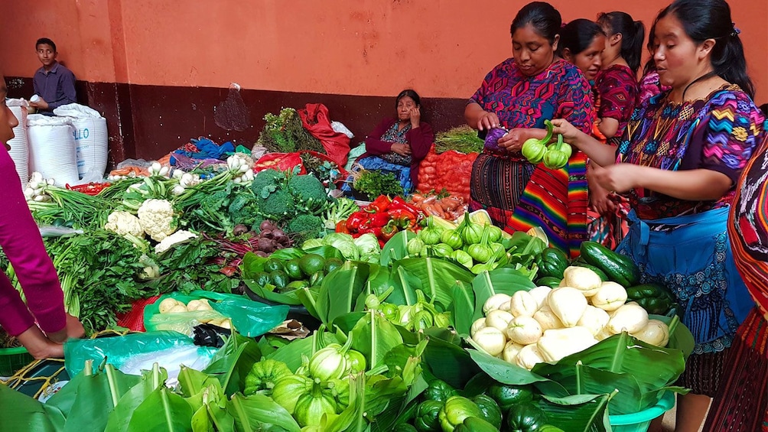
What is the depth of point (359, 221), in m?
3.744
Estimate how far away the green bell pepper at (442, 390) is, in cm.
141.8
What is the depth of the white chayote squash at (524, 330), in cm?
156.7
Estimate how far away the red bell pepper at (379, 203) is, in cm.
384.6
